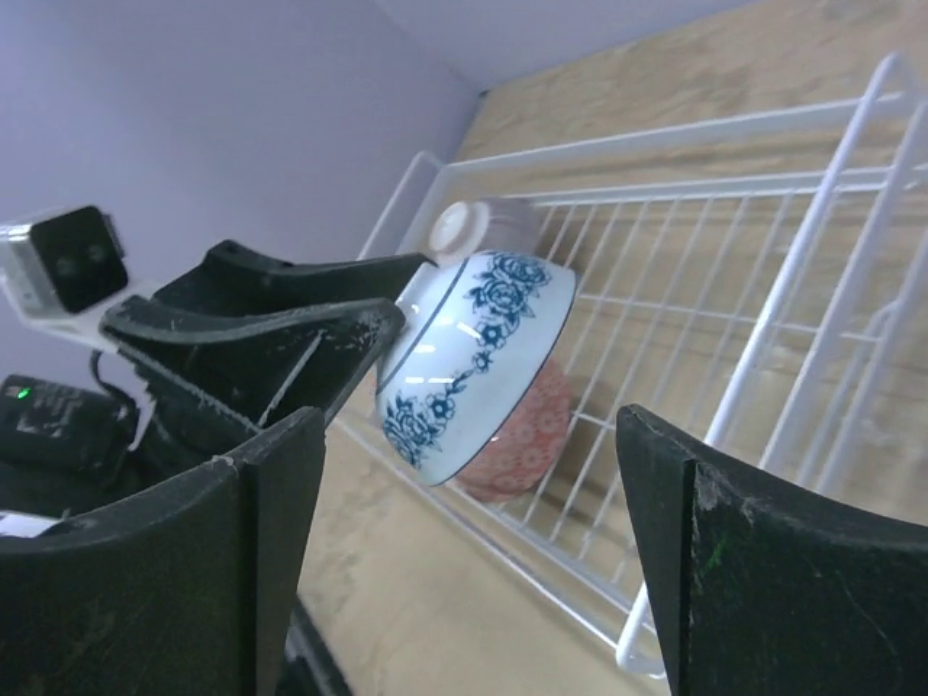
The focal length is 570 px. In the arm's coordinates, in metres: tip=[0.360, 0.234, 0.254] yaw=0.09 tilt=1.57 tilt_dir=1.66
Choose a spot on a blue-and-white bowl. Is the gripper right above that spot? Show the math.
Blue-and-white bowl: at (487, 315)
Where the gripper would land: (817, 597)
Offset right in the image ≈ -0.017 m
Offset up in the image ≈ 0.065 m
Image right, in the arm's axes = (cos(yaw), sin(yaw)) = (cos(0.09), sin(0.09)) = (0.996, 0.090)
Image up, in the arm's axes = (-sin(yaw), cos(yaw)) = (-0.090, 0.996)
Move = offset right × image right + offset up × image up = -0.017 × (0.996, 0.090) + 0.065 × (-0.090, 0.996) = (-0.023, 0.063) m
New position = tip + move = (0.360, 0.234) + (-0.023, 0.063) = (0.337, 0.297) m
Length of the move = √((-0.023)² + 0.063²) = 0.067 m
Lined up (within 0.02 m)? 0.067 ≥ 0.02, so no
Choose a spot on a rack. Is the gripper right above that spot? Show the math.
Rack: at (748, 303)
Where the gripper would land: (817, 597)
Offset right in the image ≈ 0.024 m (measured in the arm's xy plane; from this camera angle, the point appears left of the landing spot)
Offset up in the image ≈ 0.181 m
Image right, in the arm's axes = (cos(yaw), sin(yaw)) = (cos(0.09), sin(0.09)) = (0.996, 0.090)
Image up, in the arm's axes = (-sin(yaw), cos(yaw)) = (-0.090, 0.996)
Move = offset right × image right + offset up × image up = 0.024 × (0.996, 0.090) + 0.181 × (-0.090, 0.996) = (0.008, 0.182) m
New position = tip + move = (0.360, 0.234) + (0.008, 0.182) = (0.368, 0.416) m
Length of the move = √(0.008² + 0.182²) = 0.182 m
Lined up (within 0.02 m)? 0.182 ≥ 0.02, so no
